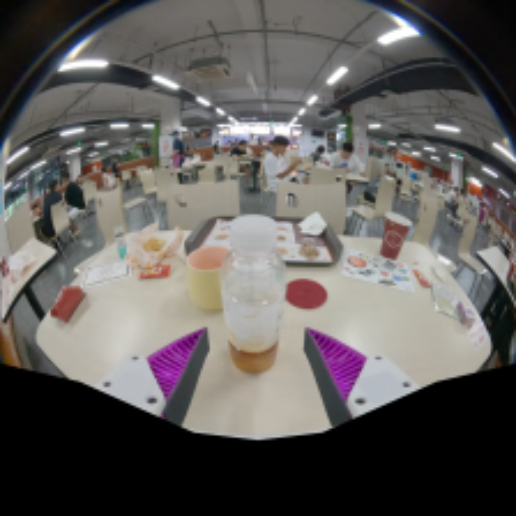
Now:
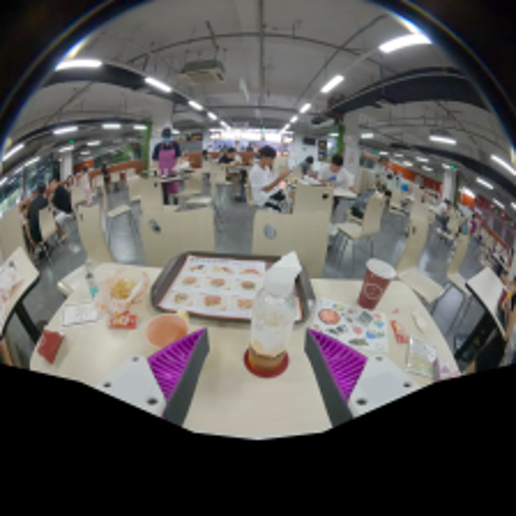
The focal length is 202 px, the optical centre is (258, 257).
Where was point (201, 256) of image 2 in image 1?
[230, 219]
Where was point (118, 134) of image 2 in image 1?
[126, 134]
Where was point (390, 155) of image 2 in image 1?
[398, 145]
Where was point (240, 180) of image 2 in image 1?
[253, 172]
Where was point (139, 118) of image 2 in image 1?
[147, 116]
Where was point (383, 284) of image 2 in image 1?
[403, 232]
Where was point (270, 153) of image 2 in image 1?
[283, 141]
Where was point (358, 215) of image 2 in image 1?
[370, 199]
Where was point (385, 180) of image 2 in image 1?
[395, 169]
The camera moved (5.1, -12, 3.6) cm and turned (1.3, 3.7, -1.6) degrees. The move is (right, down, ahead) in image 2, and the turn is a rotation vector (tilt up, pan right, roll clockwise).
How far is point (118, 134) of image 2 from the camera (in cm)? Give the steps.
In image 1: (126, 134)
Lens distortion: too large to triangulate
Estimated depth: about 524.3 cm
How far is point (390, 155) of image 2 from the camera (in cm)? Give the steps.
In image 1: (398, 145)
Lens distortion: too large to triangulate
Estimated depth: about 572.2 cm
